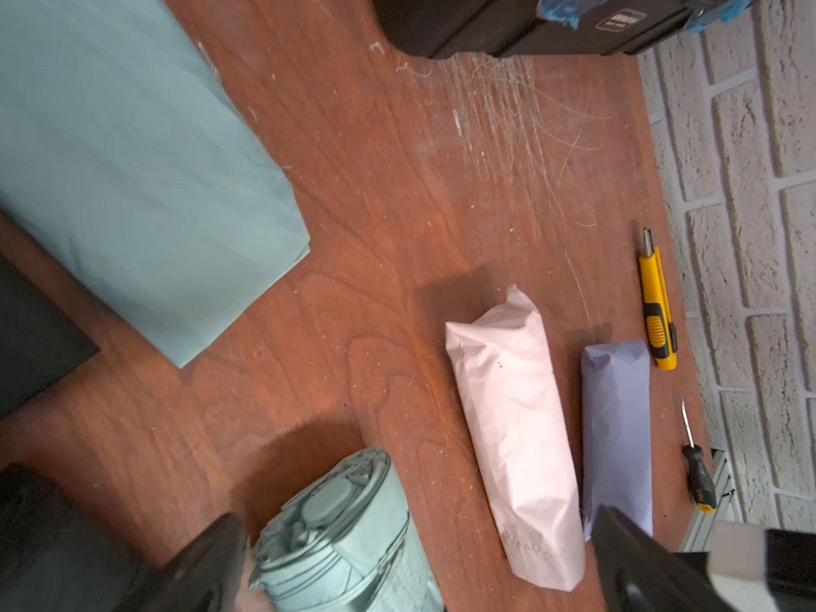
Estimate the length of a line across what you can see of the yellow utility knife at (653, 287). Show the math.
Physical size ≈ 15.0 cm
Opposite edges: (644, 232), (667, 370)
Size in the image = sqrt((667 - 644)^2 + (370 - 232)^2) = 140 px
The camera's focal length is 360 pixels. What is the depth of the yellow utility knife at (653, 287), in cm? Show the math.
Depth = focal length * physical size / size in the image = 360 * 15.0 / 140 = 38.6 cm
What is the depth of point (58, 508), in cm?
10.7
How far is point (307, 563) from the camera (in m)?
0.14
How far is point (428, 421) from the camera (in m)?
0.22
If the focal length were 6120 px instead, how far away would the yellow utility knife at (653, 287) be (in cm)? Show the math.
Depth = focal length * physical size / size in the image = 6120 * 15.0 / 140 = 655.7 cm
